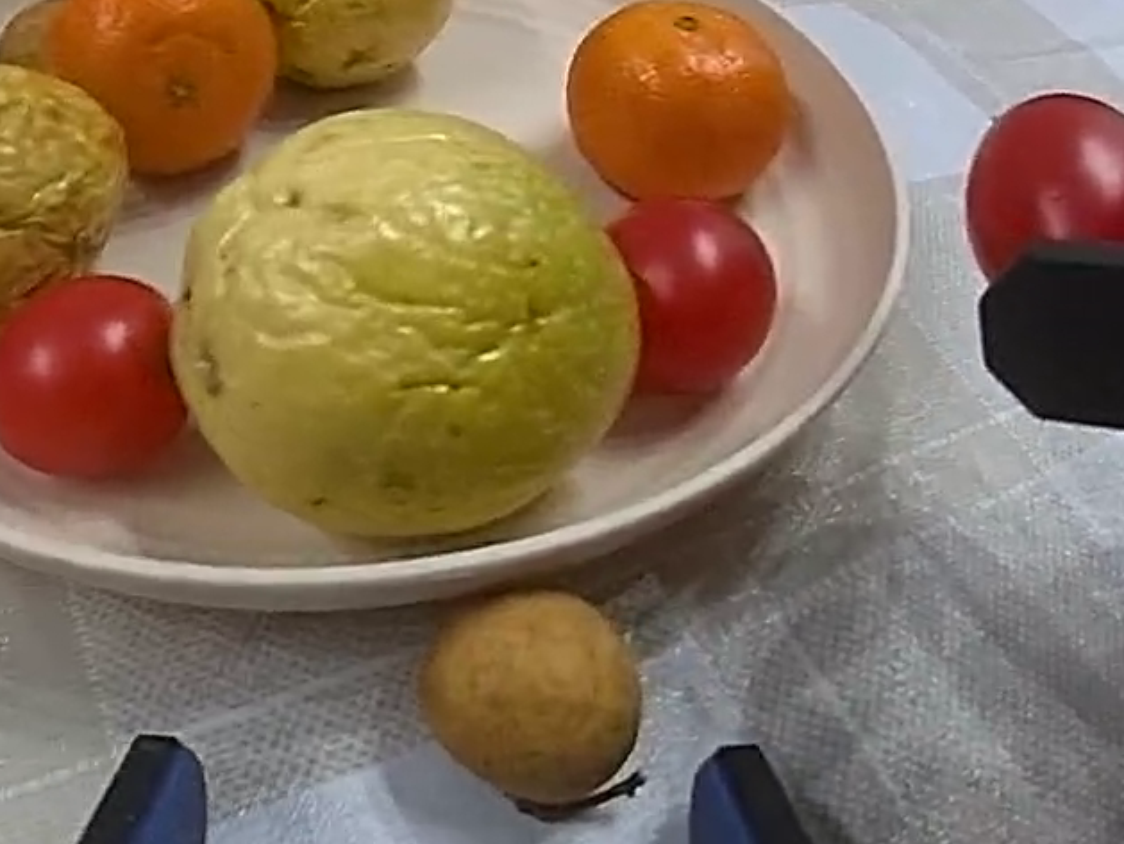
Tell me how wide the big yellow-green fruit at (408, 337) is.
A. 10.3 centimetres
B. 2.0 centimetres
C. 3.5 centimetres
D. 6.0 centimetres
D
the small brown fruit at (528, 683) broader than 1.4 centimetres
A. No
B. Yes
B
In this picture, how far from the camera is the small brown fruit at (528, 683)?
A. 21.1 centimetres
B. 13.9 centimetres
B
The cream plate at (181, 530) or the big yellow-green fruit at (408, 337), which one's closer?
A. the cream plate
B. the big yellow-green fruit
B
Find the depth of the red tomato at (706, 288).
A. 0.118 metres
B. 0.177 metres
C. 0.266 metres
B
